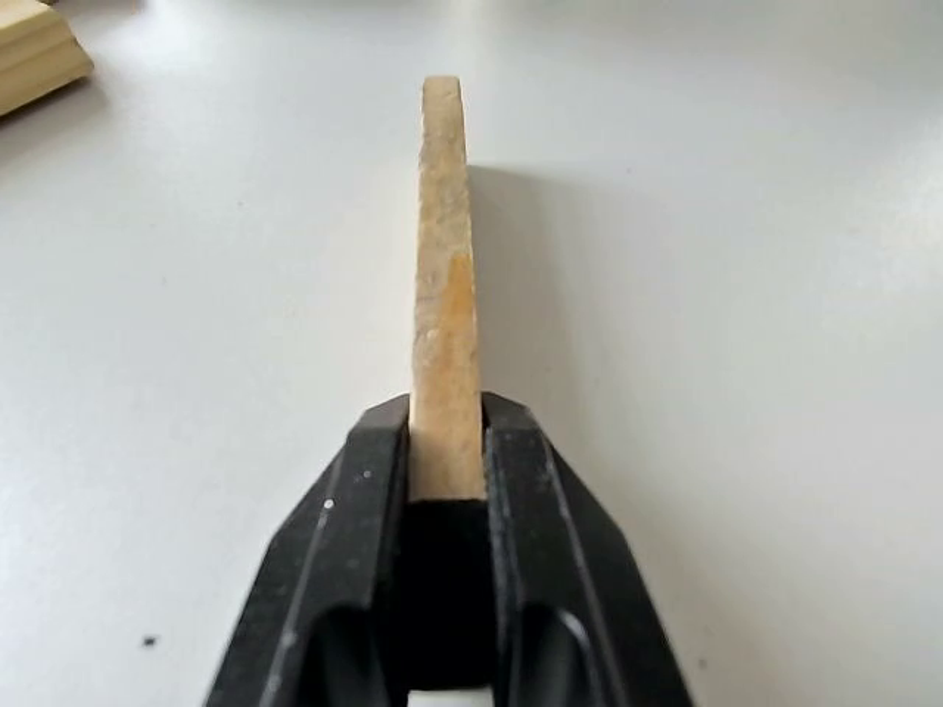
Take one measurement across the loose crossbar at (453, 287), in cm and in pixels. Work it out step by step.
Physical span ≈ 1.3 cm
Edge pixels: (416, 287), (475, 287)
Apparent span = 475 - 416 = 59 px
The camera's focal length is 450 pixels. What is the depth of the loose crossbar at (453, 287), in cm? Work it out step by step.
Distance from the camera = focal length * physical span / apparent span = 450 * 1.3 / 59 = 9.9 cm
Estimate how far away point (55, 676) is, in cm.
7.8
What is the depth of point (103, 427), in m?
0.107
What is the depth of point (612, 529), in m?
0.060
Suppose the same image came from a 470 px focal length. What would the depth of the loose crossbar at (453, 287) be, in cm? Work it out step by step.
Distance from the camera = focal length * physical span / apparent span = 470 * 1.3 / 59 = 10.4 cm
